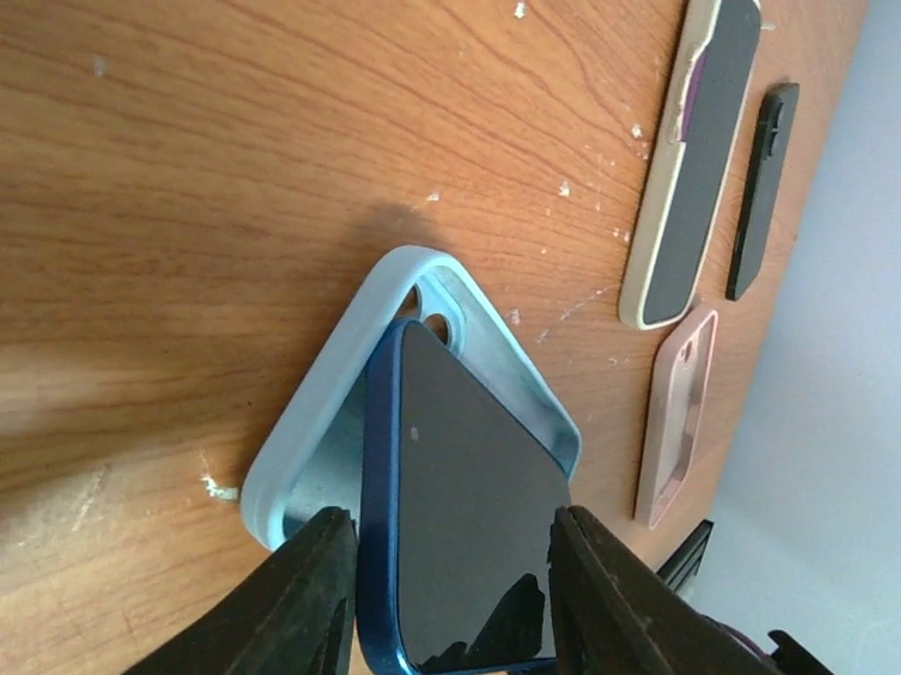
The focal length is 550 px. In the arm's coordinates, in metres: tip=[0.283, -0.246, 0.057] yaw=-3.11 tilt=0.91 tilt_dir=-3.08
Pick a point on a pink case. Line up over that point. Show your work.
Pink case: at (670, 393)
Going straight down, the gripper lands at: (412, 517)
Offset right in the image ≈ 0.243 m
Offset up in the image ≈ -0.088 m (as if seen from straight overhead; perspective puts the point's pixel above the landing spot)
Image right, in the arm's axes = (cos(yaw), sin(yaw)) = (cos(-3.11), sin(-3.11)) = (-1.000, -0.032)
Image up, in the arm's axes = (-sin(yaw), cos(yaw)) = (0.032, -1.000)
Move = offset right · image right + offset up · image up = 0.243 · (-1.000, -0.032) + (-0.088) · (0.032, -1.000) = (-0.246, 0.080) m
Goal = tip + move = (0.283, -0.246) + (-0.246, 0.080) = (0.037, -0.166) m
Length of the move = √((-0.246)² + 0.080²) = 0.259 m
Lined up before moving (within 0.02 m)? 0.259 ≥ 0.02, so no
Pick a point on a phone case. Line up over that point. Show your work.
Phone case: at (721, 31)
Going straight down, the gripper lands at: (412, 517)
Offset right in the image ≈ 0.211 m
Offset up in the image ≈ 0.095 m
Image right, in the arm's axes = (cos(yaw), sin(yaw)) = (cos(-3.11), sin(-3.11)) = (-1.000, -0.032)
Image up, in the arm's axes = (-sin(yaw), cos(yaw)) = (0.032, -1.000)
Move = offset right · image right + offset up · image up = 0.211 · (-1.000, -0.032) + 0.095 · (0.032, -1.000) = (-0.208, -0.102) m
Goal = tip + move = (0.283, -0.246) + (-0.208, -0.102) = (0.075, -0.348) m
Length of the move = √((-0.208)² + (-0.102)²) = 0.232 m
Lined up before moving (within 0.02 m)? 0.232 ≥ 0.02, so no
